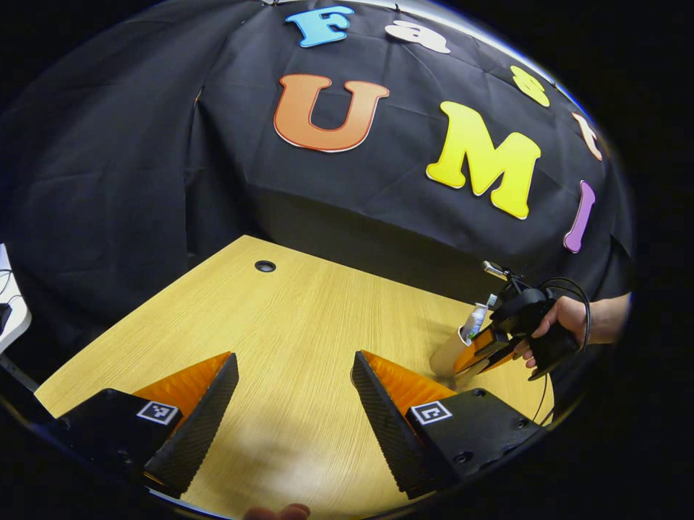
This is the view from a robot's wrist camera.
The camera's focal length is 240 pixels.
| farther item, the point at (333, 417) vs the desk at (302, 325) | The desk at (302, 325). |
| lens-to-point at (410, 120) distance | 0.496m. |
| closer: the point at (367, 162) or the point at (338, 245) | The point at (367, 162). |
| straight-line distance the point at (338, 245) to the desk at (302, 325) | 0.317m. |
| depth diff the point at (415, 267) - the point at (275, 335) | 0.305m. |
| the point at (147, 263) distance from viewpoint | 0.523m. |
